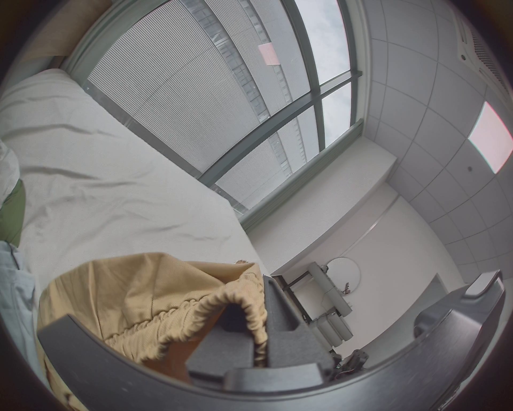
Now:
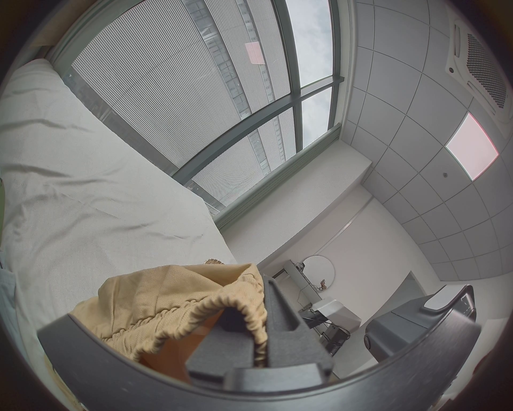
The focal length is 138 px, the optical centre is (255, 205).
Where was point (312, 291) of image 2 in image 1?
[336, 294]
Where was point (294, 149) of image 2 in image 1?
[316, 149]
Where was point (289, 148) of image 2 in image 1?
[309, 147]
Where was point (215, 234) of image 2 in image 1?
[242, 235]
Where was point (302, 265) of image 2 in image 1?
[326, 267]
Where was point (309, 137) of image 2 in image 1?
[330, 136]
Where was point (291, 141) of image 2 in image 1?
[312, 141]
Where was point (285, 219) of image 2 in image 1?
[310, 219]
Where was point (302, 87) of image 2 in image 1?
[321, 84]
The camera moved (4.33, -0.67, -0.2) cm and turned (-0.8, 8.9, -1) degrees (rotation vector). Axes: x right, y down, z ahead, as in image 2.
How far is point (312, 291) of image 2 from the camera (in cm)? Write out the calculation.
Same point in image 1: (336, 294)
Lens distortion: too large to triangulate
Estimated depth ≈ 185.8 cm
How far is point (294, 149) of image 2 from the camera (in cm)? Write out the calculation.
Same point in image 1: (316, 149)
Lens distortion: too large to triangulate
Estimated depth ≈ 202.6 cm
